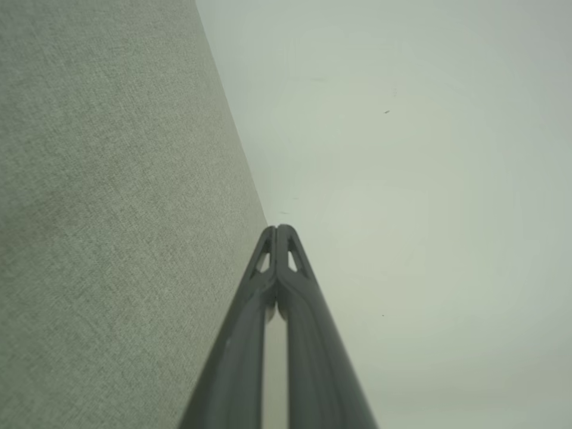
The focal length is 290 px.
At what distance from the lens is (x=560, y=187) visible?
546 millimetres

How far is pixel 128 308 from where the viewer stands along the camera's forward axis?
17.1 centimetres

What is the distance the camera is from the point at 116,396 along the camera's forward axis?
151 millimetres

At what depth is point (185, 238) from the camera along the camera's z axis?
0.242 m

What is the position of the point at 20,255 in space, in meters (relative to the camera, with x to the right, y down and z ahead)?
(-0.120, 0.019, 0.120)

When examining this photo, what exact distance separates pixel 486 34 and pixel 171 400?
65.5 cm

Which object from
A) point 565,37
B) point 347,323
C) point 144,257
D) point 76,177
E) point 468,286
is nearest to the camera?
point 76,177

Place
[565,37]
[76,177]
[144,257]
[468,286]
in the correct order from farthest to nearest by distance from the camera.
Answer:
1. [468,286]
2. [565,37]
3. [144,257]
4. [76,177]

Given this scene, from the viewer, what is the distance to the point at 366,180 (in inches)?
25.31

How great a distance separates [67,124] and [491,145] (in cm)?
64.4

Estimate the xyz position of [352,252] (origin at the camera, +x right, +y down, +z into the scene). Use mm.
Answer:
(167, 98, 729)

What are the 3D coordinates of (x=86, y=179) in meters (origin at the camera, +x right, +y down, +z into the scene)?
(-0.115, -0.021, 0.159)

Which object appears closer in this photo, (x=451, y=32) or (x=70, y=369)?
(x=70, y=369)

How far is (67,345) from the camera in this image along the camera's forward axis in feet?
0.434

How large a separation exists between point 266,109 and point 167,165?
1.251 feet

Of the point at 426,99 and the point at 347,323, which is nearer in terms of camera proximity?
the point at 426,99

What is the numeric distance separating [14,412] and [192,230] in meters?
0.170

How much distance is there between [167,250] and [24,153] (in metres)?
0.111

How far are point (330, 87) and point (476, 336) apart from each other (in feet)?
2.563

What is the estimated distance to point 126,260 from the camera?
0.176 metres

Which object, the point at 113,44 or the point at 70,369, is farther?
the point at 113,44

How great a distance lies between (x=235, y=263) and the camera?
0.333 metres

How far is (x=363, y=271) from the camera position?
755 mm
